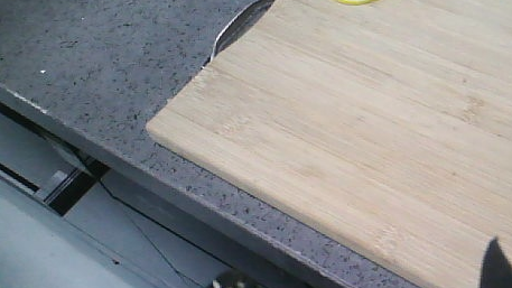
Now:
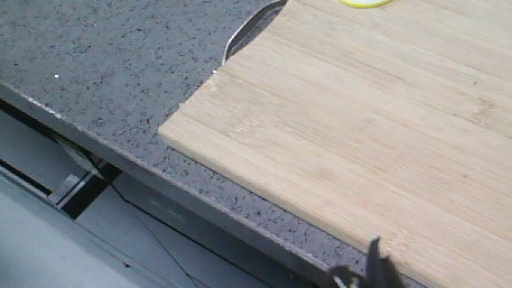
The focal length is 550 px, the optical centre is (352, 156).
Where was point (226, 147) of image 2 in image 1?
[215, 144]
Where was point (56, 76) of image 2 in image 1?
[42, 71]
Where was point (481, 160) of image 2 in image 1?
[470, 158]
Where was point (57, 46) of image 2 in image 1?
[44, 41]
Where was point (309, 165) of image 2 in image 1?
[298, 162]
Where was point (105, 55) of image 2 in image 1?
[93, 50]
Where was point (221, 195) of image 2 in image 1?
[209, 192]
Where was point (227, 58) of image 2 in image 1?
[216, 54]
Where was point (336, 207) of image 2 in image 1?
[325, 205]
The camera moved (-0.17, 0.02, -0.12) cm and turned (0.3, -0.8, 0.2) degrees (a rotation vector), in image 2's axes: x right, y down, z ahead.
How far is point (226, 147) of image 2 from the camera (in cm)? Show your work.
Match in image 1: (215, 144)
Lens distortion: small
With the camera's turn undone = (215, 144) rotated by (-0.3, 0.8, -0.2) degrees = (223, 147)
Parallax in x = 223 - 226 = -3 px, too small to triangulate
Depth ~ 36.4 cm
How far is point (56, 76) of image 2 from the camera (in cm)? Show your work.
Match in image 1: (42, 71)
Lens distortion: small
With the camera's turn undone = (42, 71) rotated by (-0.3, 0.8, -0.2) degrees = (52, 76)
Parallax in x = 52 - 56 = -4 px, too small to triangulate
Depth ~ 43.7 cm
